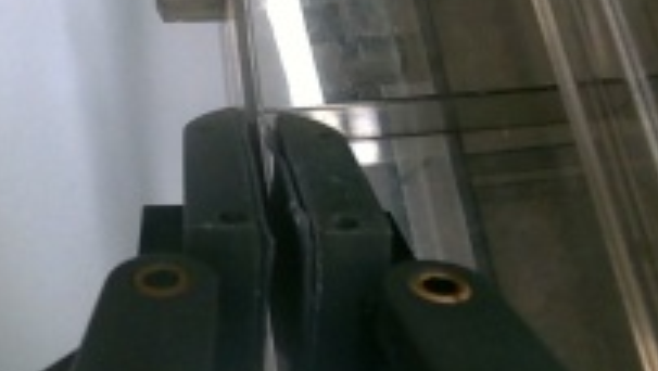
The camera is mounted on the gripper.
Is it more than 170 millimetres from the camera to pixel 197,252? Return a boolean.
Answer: false
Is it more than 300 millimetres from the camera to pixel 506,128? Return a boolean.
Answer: false
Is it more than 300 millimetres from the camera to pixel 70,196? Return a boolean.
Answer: false
